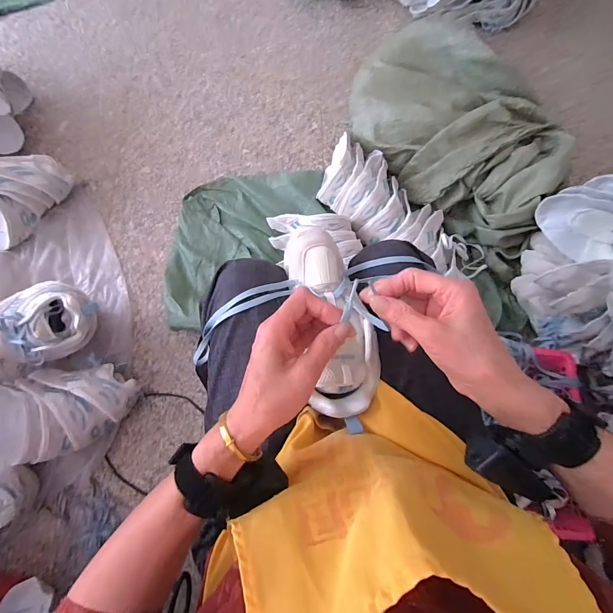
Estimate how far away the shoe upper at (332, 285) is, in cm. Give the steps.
Edge pixels: (316, 227), (352, 418)
Real size ≈ 24.2 cm
Size in the image = √((352 - 316)² + (418 - 227)²) = 194 px
Focal length ≈ 340 px
Depth = focal length · real size / size in the image = 340 · 24.2 / 194 = 42.4 cm
